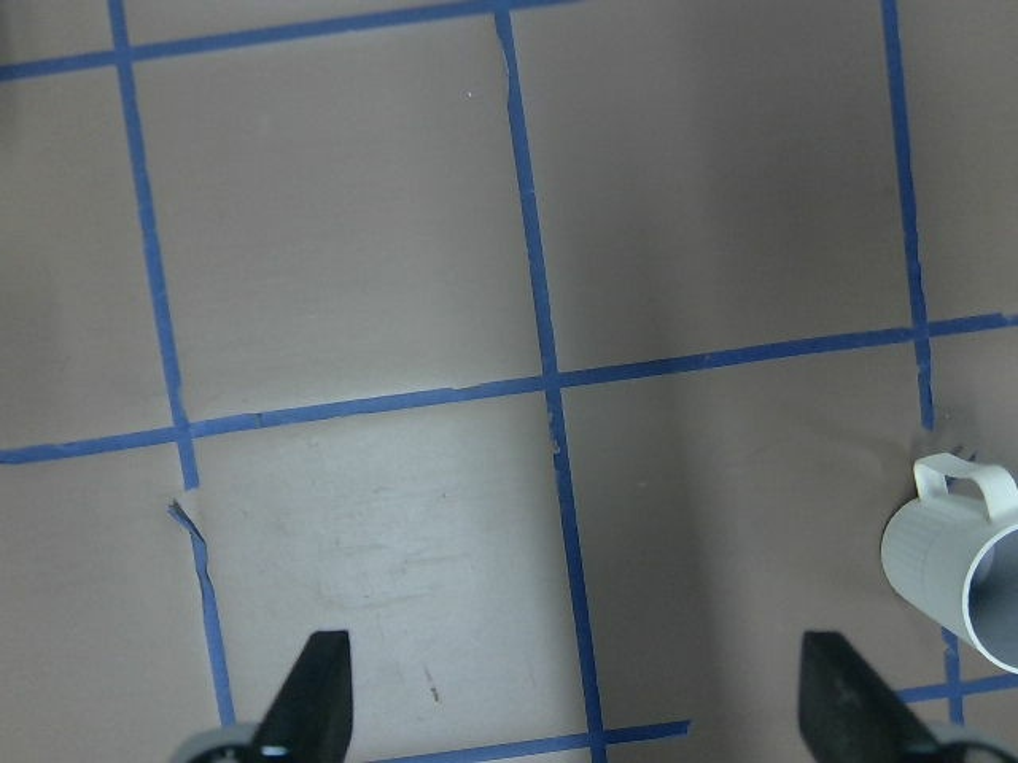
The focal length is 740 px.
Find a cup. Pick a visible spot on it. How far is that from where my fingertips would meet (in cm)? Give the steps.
Where the fingertips would meet: pixel (570, 648), depth ~ 16.0 cm
Cup: pixel (948, 547), depth ~ 41.2 cm
Forward = object depth - fingertip depth = 41.2 - 16.0 = 25.2 cm
Right of the fingertips ~ 23.1 cm
Down from the fingertips ~ 3.4 cm
Distance = sqrt(forward**2 + right**2 + down**2) = sqrt(25.2**2 + 23.1**2 + 3.4**2) = 34.4 cm
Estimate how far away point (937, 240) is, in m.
0.473
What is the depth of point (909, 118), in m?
0.468
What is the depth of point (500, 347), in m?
0.474
